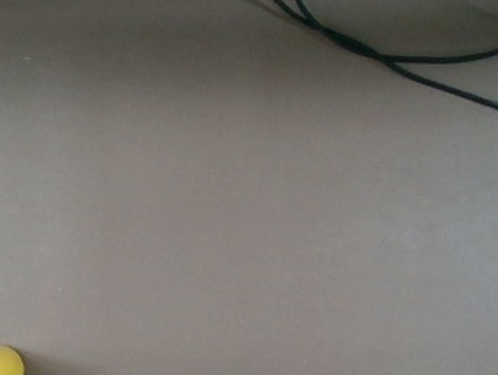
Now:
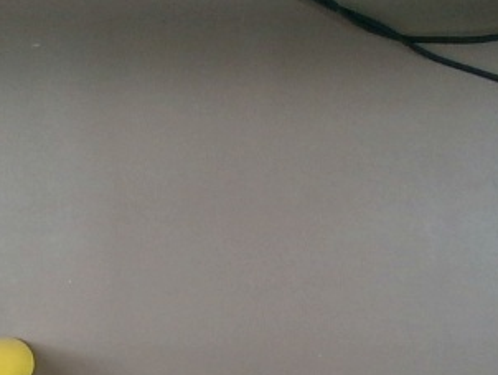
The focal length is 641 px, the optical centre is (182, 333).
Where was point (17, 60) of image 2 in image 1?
[8, 72]
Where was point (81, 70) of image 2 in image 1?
[72, 83]
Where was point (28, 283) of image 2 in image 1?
[19, 291]
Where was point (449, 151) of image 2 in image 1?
[426, 165]
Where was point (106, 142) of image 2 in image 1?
[96, 154]
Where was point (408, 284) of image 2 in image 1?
[388, 293]
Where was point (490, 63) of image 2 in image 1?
[464, 83]
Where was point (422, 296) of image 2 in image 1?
[402, 304]
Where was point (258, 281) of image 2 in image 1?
[244, 290]
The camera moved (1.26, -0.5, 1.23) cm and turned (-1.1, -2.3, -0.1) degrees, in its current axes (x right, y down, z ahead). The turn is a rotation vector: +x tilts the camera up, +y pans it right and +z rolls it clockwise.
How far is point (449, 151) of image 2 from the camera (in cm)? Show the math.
In image 1: (426, 165)
Lens distortion: small
With the camera's turn undone = (426, 165) rotated by (1.1, 2.3, 0.1) degrees = (458, 149)
Disparity in x = 458 − 449 = 9 px, too small to triangulate
Depth ≈ 56.4 cm
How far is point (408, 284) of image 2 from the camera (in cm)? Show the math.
In image 1: (388, 293)
Lens distortion: small
With the camera's turn undone = (388, 293) rotated by (1.1, 2.3, 0.1) degrees = (417, 280)
Disparity in x = 417 − 408 = 9 px, too small to triangulate
Depth ≈ 56.9 cm
